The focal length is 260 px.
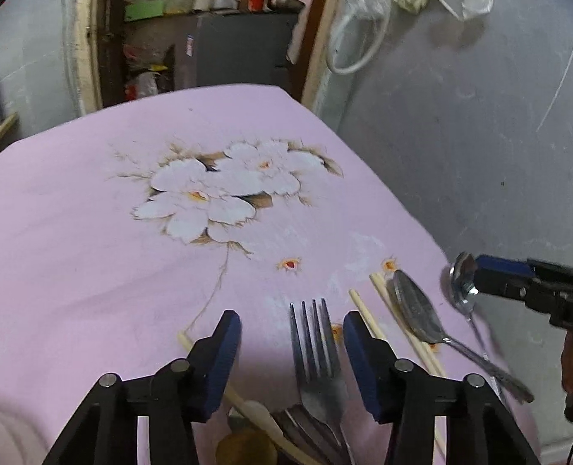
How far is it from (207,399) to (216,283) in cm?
8.5

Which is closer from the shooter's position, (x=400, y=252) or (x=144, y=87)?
(x=400, y=252)

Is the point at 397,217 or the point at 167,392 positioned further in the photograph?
the point at 397,217

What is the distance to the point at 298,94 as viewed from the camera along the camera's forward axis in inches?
33.66

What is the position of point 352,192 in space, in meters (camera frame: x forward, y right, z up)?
(0.224, 0.059, 0.036)

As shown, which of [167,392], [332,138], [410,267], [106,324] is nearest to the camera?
[167,392]

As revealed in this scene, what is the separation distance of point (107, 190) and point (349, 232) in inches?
8.15

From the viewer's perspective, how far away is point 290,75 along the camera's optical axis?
1.05 meters

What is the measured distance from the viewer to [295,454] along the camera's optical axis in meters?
0.08

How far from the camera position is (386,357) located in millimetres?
79

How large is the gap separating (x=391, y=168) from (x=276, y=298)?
2.387ft

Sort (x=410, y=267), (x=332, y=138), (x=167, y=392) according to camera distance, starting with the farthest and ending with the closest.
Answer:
(x=332, y=138)
(x=410, y=267)
(x=167, y=392)

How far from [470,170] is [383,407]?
0.64 metres

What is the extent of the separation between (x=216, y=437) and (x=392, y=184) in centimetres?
80.1

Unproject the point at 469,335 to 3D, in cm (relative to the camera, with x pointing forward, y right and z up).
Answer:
(14.2, 13.7, -7.4)

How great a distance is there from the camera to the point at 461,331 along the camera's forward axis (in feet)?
0.47

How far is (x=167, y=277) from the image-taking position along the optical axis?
141mm

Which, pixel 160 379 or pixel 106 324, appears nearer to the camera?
pixel 160 379

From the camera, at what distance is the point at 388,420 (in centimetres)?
5.8

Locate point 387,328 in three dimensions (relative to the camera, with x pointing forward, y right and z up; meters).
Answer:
(0.139, 0.061, -0.058)

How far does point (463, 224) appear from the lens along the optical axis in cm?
54.7

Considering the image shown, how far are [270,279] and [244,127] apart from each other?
0.20m

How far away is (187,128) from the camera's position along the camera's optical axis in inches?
10.14
